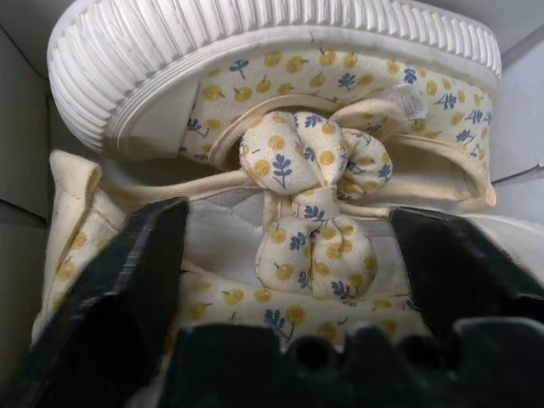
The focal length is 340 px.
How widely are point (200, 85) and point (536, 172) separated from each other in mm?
145

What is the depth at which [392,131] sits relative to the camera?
12.4 centimetres

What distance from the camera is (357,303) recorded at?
0.09 m

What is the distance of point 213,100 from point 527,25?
12.9 cm

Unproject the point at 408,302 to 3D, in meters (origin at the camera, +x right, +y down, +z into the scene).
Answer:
(0.038, 0.026, 0.089)

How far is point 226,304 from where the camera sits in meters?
0.08

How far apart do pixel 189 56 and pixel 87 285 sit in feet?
0.19

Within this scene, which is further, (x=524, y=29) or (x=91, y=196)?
(x=524, y=29)

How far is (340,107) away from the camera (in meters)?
0.12

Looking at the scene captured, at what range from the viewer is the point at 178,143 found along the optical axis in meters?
0.11

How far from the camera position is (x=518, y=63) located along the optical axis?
0.14 metres

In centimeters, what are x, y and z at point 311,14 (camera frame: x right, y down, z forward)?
(1.2, -5.2, 9.1)

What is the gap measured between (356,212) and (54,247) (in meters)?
0.09

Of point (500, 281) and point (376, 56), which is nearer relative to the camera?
point (500, 281)

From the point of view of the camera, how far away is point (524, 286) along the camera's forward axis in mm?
61

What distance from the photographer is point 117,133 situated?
0.324ft

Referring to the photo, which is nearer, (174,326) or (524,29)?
(174,326)

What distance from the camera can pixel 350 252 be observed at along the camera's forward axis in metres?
0.10

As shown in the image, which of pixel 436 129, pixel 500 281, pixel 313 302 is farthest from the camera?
pixel 436 129

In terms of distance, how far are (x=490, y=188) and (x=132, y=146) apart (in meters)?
0.15

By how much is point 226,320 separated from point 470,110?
0.382 ft

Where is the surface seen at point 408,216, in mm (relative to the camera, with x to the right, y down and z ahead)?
(44, 4, 104)

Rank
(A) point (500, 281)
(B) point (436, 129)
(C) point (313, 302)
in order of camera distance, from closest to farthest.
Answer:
(A) point (500, 281)
(C) point (313, 302)
(B) point (436, 129)
